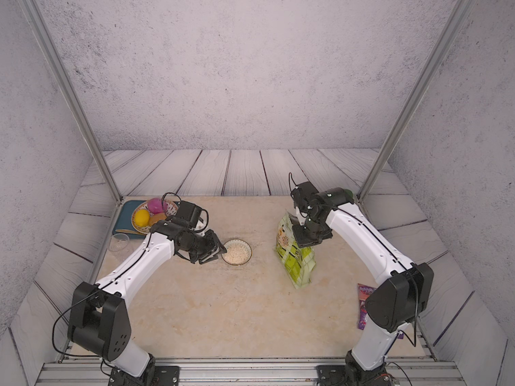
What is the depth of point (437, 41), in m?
0.783
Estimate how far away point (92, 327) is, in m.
0.459
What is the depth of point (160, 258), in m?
0.562
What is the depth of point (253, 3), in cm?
72.5
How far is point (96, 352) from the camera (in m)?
0.446
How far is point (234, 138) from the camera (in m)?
1.044
